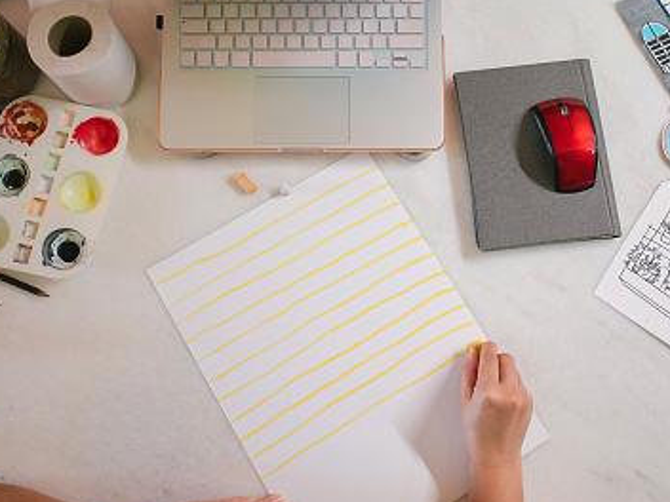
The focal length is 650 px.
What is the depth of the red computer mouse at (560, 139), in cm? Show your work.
Endpoints: (557, 98), (586, 190)
True size ≈ 11.4 cm
Size in pixels = √((586 − 557)² + (190 − 98)²) = 96 px
Depth = focal length × true size ÷ size in pixels = 650 × 11.4 ÷ 96 = 77.2 cm
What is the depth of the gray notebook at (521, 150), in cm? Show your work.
Endpoints: (523, 64), (547, 244)
True size ≈ 22.4 cm
Size in pixels = √((547 − 523)² + (244 − 64)²) = 182 px
Depth = focal length × true size ÷ size in pixels = 650 × 22.4 ÷ 182 = 80.0 cm
